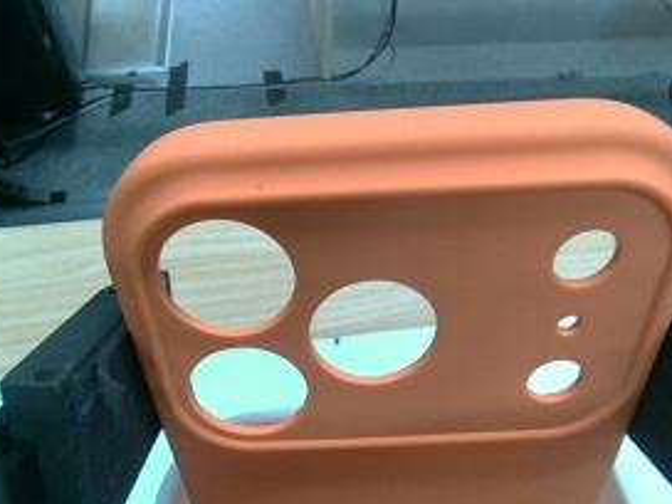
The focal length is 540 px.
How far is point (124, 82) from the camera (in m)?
1.480
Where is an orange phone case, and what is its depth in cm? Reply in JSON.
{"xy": [421, 487], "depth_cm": 9.1}
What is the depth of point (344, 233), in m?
0.067
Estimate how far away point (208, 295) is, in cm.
27.5
